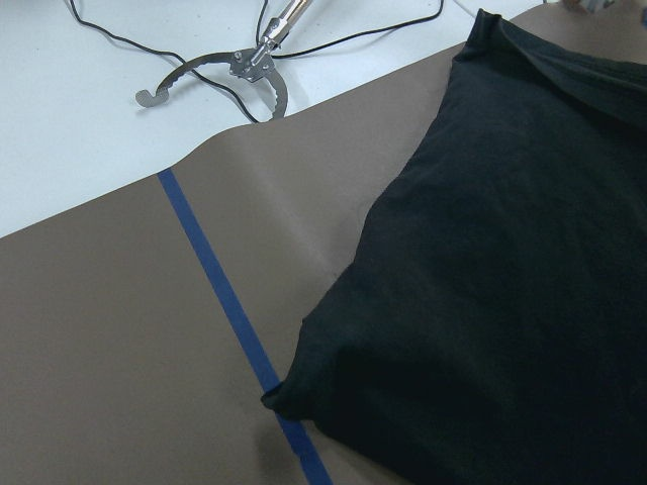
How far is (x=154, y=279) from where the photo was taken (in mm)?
286

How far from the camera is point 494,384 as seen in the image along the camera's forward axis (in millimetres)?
241

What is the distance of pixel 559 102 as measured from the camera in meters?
0.34

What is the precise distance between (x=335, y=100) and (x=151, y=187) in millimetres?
149

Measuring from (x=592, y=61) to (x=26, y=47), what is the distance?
61.1 centimetres

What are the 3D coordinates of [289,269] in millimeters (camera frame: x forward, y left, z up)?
(287, 21, -15)

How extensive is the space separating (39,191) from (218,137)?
23.2 cm

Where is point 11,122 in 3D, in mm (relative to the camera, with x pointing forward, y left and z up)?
(502, 335, 132)

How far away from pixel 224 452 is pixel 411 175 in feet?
0.65

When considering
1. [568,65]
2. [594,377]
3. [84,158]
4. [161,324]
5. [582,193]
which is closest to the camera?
[594,377]

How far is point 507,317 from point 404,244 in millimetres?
69

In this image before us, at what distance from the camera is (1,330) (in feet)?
0.90

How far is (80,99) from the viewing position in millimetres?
517

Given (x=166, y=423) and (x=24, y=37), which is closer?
(x=166, y=423)

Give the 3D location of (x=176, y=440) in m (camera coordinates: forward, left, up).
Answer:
(0.241, 0.076, -0.100)

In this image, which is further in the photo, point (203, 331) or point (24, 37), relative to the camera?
point (24, 37)

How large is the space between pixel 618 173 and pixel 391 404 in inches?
8.54

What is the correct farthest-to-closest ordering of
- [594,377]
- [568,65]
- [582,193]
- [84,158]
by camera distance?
[84,158], [568,65], [582,193], [594,377]

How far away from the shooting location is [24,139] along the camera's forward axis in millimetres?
489

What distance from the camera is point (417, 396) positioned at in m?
0.24

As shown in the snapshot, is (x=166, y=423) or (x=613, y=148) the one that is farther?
(x=613, y=148)

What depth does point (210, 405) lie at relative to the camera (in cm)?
24.9

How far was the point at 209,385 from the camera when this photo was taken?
0.25m
